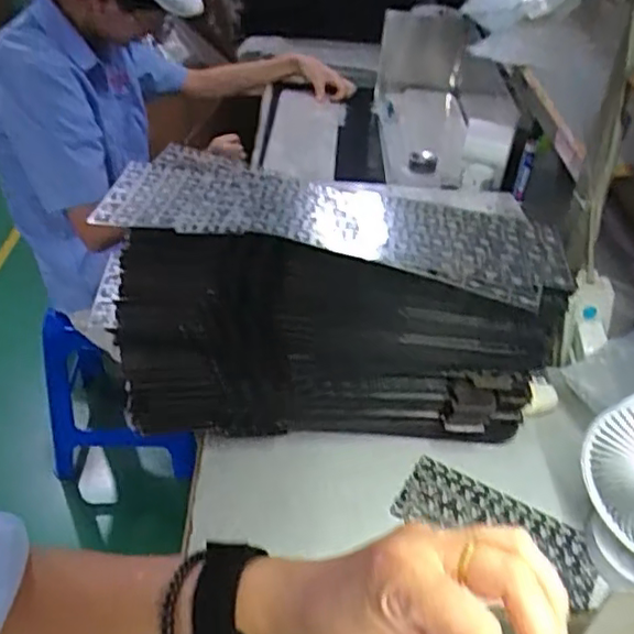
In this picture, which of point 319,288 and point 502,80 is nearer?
point 319,288

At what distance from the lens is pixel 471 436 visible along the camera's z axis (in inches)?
27.22

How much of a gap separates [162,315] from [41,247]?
703 millimetres

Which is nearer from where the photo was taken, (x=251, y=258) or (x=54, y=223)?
(x=251, y=258)

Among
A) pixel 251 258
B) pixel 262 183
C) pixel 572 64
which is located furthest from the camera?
pixel 572 64

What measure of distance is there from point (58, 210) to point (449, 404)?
0.757 meters

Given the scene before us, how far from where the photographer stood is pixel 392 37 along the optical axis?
1.384 metres

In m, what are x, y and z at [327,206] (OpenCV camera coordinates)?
(0.009, -0.097, 0.599)

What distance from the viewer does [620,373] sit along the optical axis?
0.675 meters

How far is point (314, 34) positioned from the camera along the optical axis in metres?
1.540

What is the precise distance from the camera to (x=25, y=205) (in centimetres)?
114.6

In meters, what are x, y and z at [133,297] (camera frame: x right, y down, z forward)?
(-0.162, -0.017, 0.602)

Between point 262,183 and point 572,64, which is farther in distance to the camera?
point 572,64

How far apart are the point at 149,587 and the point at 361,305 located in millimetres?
317

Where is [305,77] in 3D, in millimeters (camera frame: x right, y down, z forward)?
(-23, -483, 1374)

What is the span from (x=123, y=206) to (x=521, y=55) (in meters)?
0.581

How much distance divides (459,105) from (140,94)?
62.9 centimetres

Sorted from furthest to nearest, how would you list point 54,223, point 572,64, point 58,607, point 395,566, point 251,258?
point 54,223
point 572,64
point 251,258
point 58,607
point 395,566

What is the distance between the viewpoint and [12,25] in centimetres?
103.5

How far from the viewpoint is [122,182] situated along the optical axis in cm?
63.9

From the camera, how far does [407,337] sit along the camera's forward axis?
23.72 inches

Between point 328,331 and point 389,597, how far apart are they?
354 mm

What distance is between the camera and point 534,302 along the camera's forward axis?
542 millimetres
